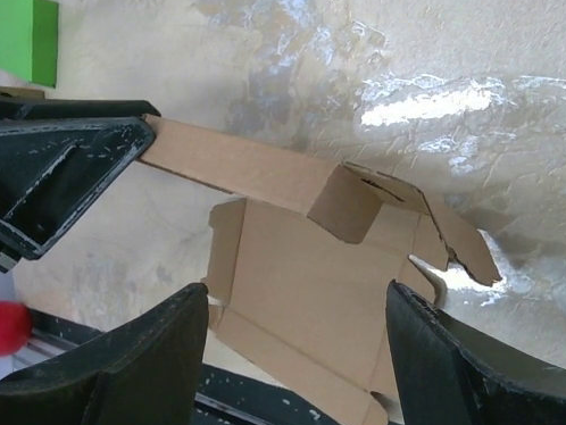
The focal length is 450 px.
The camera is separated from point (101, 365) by 3 inches.
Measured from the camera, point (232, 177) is 7 inches away.
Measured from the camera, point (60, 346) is 22 inches away.
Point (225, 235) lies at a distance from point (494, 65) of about 8 inches.
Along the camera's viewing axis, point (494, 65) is 8 inches out.
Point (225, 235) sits 12 inches from the camera.
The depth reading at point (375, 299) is 10 inches.
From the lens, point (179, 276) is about 15 inches away.
